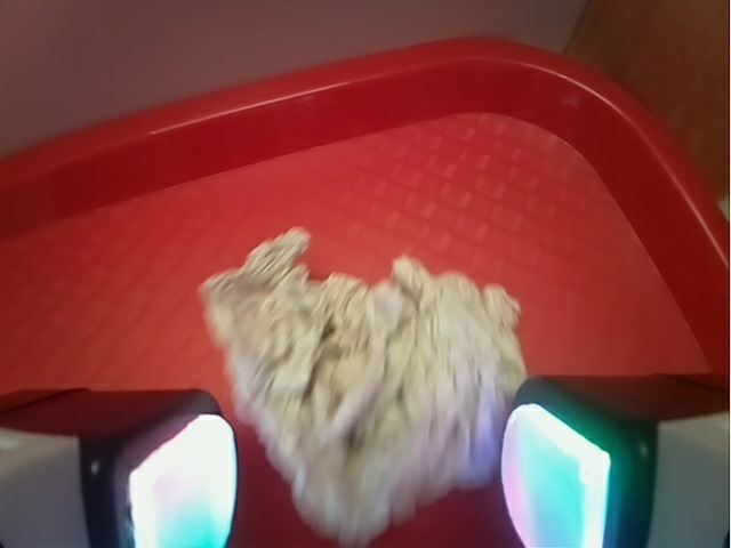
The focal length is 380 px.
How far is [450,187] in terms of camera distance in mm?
116

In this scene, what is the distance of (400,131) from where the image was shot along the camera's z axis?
124 millimetres

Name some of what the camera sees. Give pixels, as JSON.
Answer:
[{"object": "white paper", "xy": [366, 365]}]
